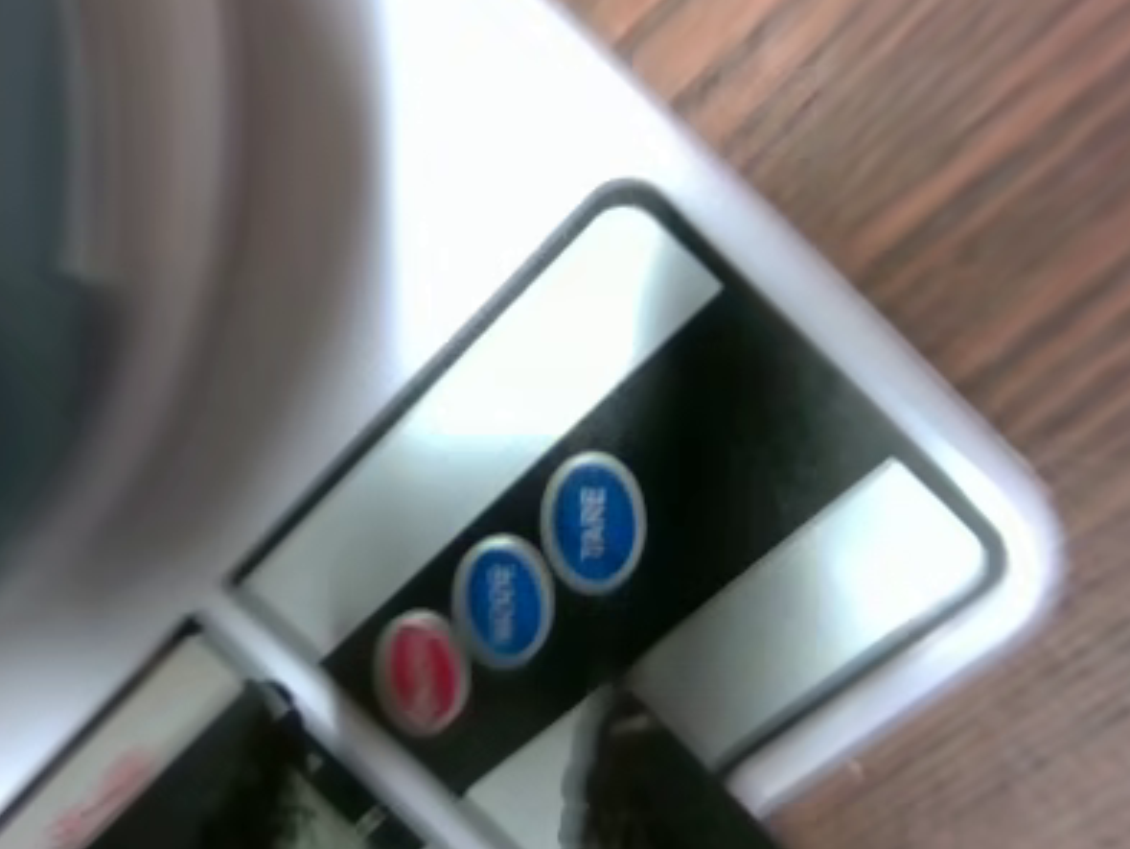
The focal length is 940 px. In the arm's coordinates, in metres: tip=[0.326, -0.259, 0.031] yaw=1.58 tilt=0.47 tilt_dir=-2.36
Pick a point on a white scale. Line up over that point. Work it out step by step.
White scale: at (567, 456)
Going straight down, the gripper lands at: (486, 676)
Error right in the picture ≈ 0.009 m
Error up in the picture ≈ 0.027 m
Picture right, in the arm's axes = (cos(yaw), sin(yaw)) = (cos(1.58), sin(1.58)) = (-0.009, 1.000)
Picture up, in the arm's axes = (-sin(yaw), cos(yaw)) = (-1.000, -0.009)
Move = error right × picture right + error up × picture up = 0.009 × (-0.009, 1.000) + 0.027 × (-1.000, -0.009) = (-0.027, 0.009) m
New position = tip + move = (0.326, -0.259) + (-0.027, 0.009) = (0.299, -0.250) m
Length of the move = √((-0.027)² + 0.009²) = 0.028 m
Already lined up (within 0.02 m)? 0.028 ≥ 0.02, so no
